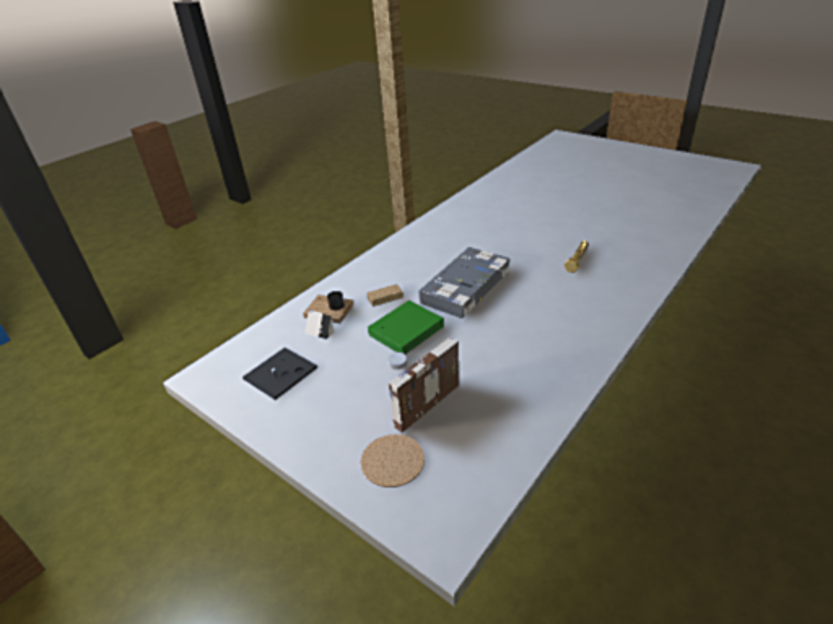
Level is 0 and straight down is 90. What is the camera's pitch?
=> 37°
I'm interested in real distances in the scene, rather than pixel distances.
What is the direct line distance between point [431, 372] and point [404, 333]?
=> 19.5 cm
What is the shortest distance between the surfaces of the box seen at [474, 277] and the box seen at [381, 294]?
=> 4.4 cm
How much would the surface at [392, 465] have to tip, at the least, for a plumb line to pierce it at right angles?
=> 0°
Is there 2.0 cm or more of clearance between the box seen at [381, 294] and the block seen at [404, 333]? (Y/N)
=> Y
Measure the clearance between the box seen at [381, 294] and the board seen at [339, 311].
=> 3.3 cm
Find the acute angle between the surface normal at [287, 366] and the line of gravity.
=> 1°
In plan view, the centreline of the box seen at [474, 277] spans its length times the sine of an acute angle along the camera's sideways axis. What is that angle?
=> 37°
